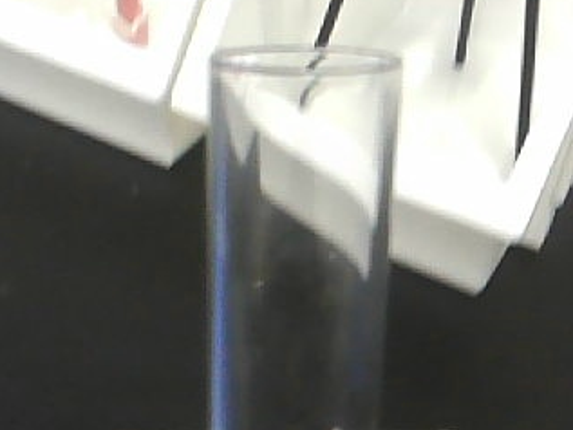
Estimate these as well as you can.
Measured from the camera, is the tube at <300, 255> farther than the point at <76, 353>? Nope.
Using depth, how far is the point at <91, 273> from the tube at <300, 255>, in metres? Digits only. 0.296
Is the camera closer to the point at <407, 17> than to the point at <358, 320>? Nope.
Need the closer of the point at <91, 273> and the point at <429, 76> to the camera. point at <91, 273>
Let me check the distance from the point at <225, 383> to the point at <429, 76>. [metres] Digits only. 0.424
What distance is the point at <507, 295> from the camera at, in metres? Digits only. 0.380
